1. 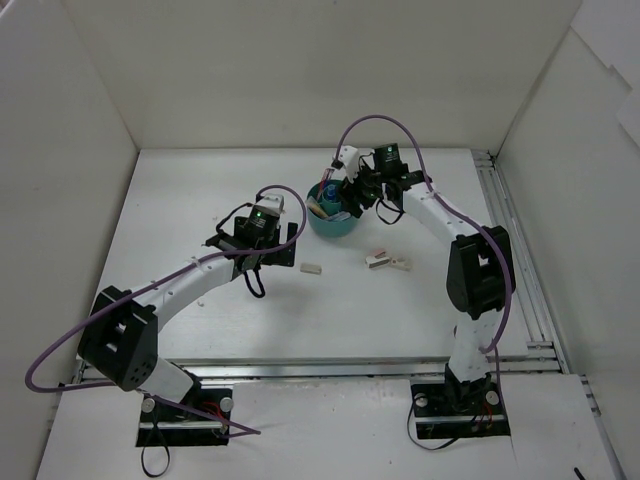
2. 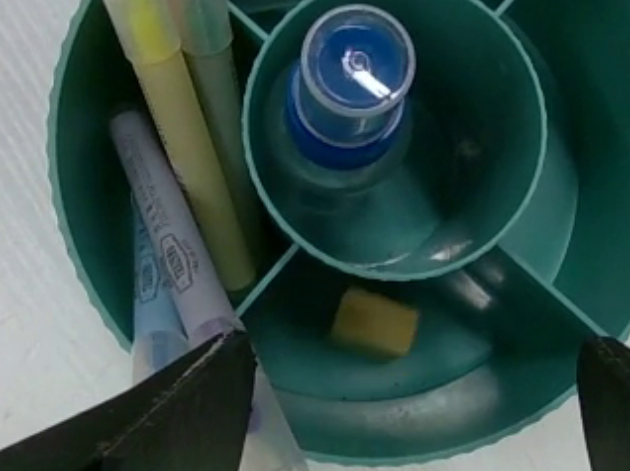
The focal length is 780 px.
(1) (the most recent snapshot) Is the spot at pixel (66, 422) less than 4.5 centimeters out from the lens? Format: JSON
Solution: {"value": false}
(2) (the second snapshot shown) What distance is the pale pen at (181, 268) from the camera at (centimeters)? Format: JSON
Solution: {"value_cm": 17.9}
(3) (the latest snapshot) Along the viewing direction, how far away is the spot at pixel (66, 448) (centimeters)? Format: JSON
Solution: {"value_cm": 9.3}
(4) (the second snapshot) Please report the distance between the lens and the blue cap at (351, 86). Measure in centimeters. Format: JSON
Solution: {"value_cm": 13.9}
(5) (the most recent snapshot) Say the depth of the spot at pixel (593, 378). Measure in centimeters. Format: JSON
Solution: {"value_cm": 13.2}
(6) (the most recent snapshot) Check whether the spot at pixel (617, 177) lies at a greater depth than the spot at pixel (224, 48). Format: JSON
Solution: {"value": true}
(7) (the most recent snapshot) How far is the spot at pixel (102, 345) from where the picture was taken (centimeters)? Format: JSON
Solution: {"value_cm": 26.9}
